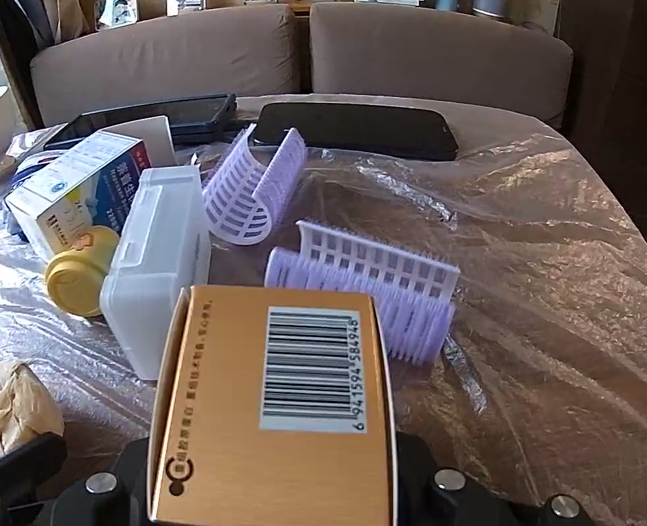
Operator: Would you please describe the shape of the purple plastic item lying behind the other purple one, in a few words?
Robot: Curled, like an open roll
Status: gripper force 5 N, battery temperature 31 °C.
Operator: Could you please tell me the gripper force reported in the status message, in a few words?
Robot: 5 N
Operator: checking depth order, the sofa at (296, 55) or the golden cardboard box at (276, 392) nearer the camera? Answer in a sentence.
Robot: The golden cardboard box is in front.
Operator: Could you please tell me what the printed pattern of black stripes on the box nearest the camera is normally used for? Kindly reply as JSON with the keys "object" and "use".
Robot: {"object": "barcode", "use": "scanning to identify a product"}
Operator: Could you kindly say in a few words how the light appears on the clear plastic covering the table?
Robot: Shiny, with bright reflections
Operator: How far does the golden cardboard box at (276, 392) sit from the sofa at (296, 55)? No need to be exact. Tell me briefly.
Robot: Roughly 130cm in a straight line.
